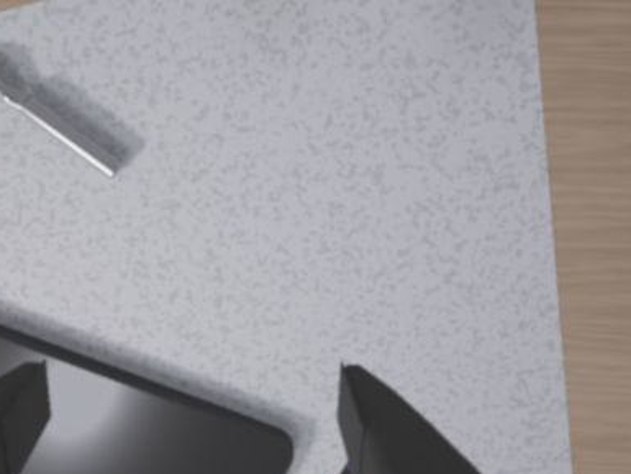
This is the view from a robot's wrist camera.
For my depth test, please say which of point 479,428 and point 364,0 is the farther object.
point 479,428
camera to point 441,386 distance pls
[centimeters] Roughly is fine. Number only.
23
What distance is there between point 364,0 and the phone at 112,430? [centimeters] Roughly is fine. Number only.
19
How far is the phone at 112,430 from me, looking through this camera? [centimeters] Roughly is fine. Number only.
22
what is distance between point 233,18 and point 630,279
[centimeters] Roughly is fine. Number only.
18
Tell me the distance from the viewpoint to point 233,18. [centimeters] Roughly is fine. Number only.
18
